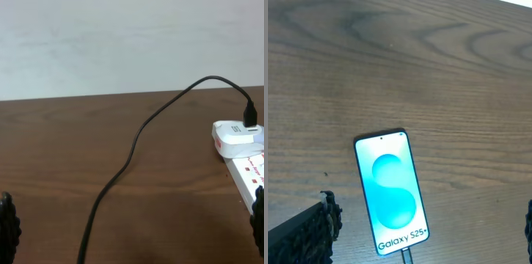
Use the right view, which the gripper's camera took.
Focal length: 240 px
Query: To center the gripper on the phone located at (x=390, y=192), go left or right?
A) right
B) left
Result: B)
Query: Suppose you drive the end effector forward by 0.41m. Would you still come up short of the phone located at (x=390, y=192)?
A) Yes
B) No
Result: B)
